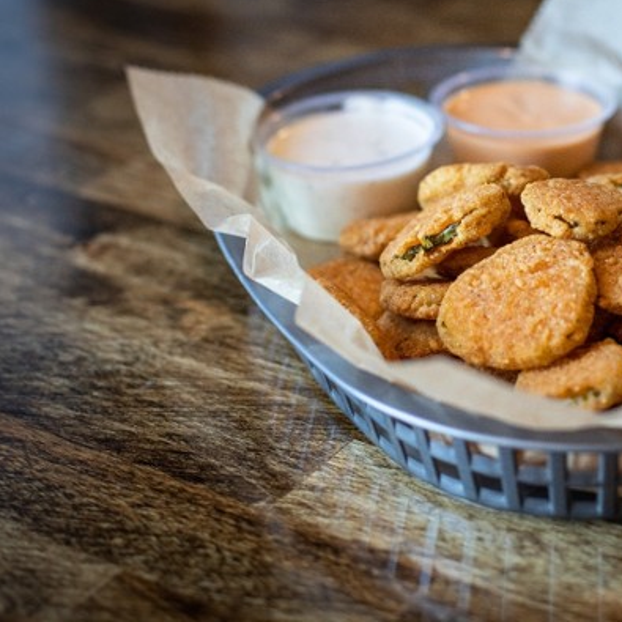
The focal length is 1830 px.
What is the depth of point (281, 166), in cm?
66.8
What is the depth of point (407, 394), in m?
0.526
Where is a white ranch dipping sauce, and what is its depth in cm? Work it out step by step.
Pixel: (344, 159)
Edge pixels: (260, 189), (440, 123)
Apparent span = sqrt((440 - 260)^2 + (189 - 123)^2) = 192 px
Real span: about 7.1 cm
Distance = focal length * real span / apparent span = 1830 * 7.1 / 192 = 67.7 cm
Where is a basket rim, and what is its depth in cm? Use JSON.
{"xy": [537, 436], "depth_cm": 50.7}
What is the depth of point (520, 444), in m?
0.507
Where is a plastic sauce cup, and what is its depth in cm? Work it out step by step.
Pixel: (525, 115)
Edge pixels: (430, 101), (605, 123)
Apparent span = sqrt((605 - 430)^2 + (123 - 101)^2) = 176 px
Real span: about 6.8 cm
Distance = focal length * real span / apparent span = 1830 * 6.8 / 176 = 70.7 cm
